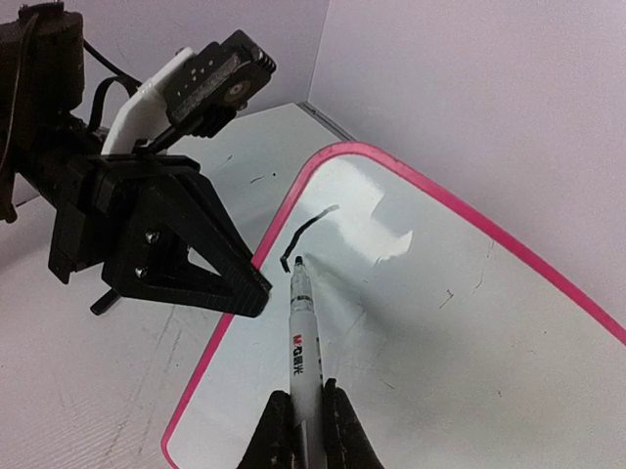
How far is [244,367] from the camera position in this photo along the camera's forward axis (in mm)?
178

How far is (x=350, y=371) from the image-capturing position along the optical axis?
15.7cm

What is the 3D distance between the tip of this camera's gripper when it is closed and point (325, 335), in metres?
0.07

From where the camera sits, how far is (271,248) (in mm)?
161

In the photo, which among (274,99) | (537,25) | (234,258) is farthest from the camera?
(274,99)

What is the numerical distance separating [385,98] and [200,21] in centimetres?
32.5

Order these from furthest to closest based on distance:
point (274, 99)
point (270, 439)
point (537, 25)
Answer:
point (274, 99) > point (537, 25) > point (270, 439)

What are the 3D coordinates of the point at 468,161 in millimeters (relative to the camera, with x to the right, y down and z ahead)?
(241, -109, 456)

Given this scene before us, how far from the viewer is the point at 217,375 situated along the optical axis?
0.19m

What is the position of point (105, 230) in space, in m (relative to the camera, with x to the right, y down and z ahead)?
(-0.096, -0.002, 0.141)

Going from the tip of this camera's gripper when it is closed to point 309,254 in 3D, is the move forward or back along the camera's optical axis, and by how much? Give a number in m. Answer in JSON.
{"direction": "forward", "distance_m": 0.062}

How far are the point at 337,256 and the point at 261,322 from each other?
5.5 cm

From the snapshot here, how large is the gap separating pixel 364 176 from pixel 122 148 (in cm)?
12.1

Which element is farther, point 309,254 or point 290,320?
point 309,254

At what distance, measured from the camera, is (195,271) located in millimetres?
175

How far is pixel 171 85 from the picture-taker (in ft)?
0.46

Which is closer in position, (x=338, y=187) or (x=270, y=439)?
(x=270, y=439)

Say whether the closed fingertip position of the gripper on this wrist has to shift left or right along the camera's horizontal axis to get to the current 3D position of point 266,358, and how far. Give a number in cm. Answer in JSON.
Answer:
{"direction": "left", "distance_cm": 2.4}

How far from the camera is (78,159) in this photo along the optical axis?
12.5 centimetres

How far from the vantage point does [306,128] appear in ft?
1.92

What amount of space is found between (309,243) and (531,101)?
1.241 feet

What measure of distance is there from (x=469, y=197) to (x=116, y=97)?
0.55 m

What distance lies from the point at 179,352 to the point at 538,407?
308 mm

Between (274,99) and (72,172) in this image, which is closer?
(72,172)

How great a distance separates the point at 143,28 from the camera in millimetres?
362

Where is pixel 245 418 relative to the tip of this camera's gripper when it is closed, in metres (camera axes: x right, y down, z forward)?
(-0.040, 0.063, 0.092)

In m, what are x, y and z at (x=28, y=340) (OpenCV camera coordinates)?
(-0.307, 0.117, 0.272)
